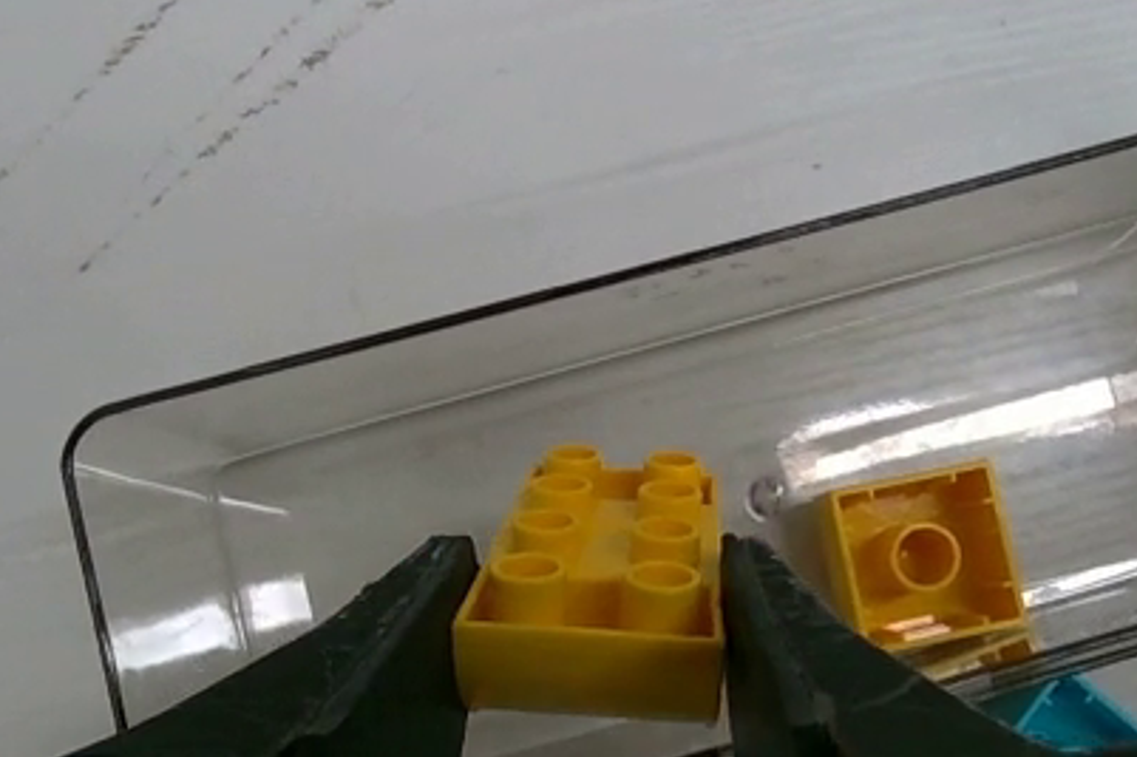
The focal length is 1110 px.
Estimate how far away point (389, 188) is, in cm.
24.1
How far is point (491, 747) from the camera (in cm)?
22.5
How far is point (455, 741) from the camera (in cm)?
13.0
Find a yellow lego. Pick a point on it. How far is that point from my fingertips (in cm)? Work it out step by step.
Where the fingertips would meet: at (591, 559), depth ~ 14.9 cm
Yellow lego: at (925, 585), depth ~ 21.1 cm
Forward = object depth - fingertip depth = 21.1 - 14.9 = 6.2 cm
Right of the fingertips ~ 6.1 cm
Down from the fingertips ~ 1.2 cm
Distance = sqrt(forward**2 + right**2 + down**2) = sqrt(6.2**2 + 6.1**2 + 1.2**2) = 8.8 cm
